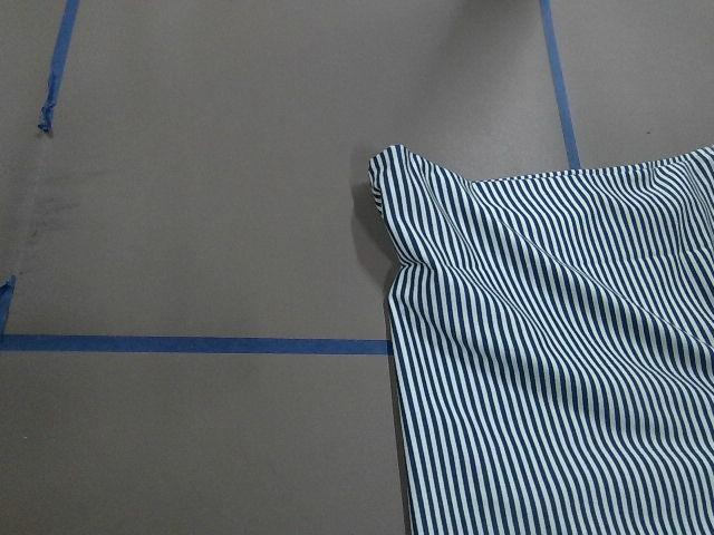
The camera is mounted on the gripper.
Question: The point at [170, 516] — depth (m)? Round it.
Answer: Approximately 0.29 m

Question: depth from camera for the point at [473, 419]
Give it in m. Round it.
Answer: Approximately 0.33 m

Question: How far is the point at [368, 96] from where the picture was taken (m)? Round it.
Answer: Approximately 0.41 m

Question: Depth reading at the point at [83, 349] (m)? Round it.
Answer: Approximately 0.32 m

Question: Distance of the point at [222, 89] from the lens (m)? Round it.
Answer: Approximately 0.40 m

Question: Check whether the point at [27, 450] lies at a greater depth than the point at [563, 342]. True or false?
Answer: False

